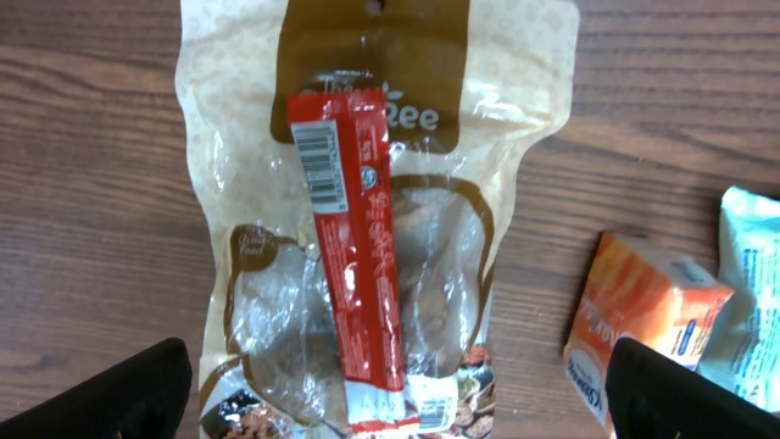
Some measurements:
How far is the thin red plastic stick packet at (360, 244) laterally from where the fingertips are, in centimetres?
left by 1.1 centimetres

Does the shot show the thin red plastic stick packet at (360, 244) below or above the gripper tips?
above

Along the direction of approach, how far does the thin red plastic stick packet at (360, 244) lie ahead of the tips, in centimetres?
5.9 centimetres

